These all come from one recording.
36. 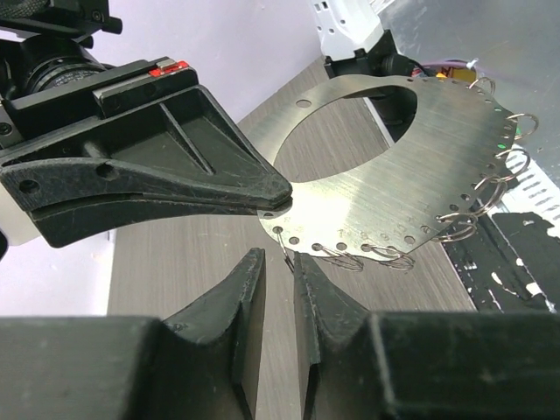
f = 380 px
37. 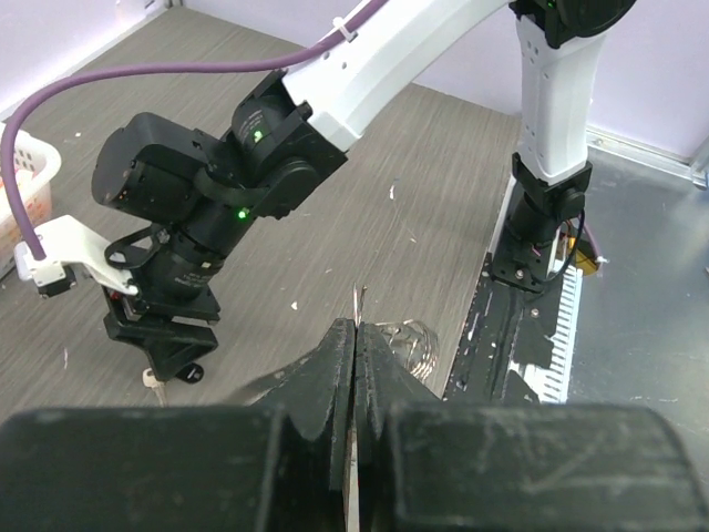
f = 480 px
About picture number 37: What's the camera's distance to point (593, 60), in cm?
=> Roughly 41.1 cm.
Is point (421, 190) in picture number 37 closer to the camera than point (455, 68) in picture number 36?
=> Nope.
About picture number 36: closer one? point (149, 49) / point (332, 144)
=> Point (332, 144).
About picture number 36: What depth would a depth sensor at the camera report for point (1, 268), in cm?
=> Roughly 76.4 cm.
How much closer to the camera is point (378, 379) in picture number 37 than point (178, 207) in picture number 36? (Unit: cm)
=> 8.3 cm.
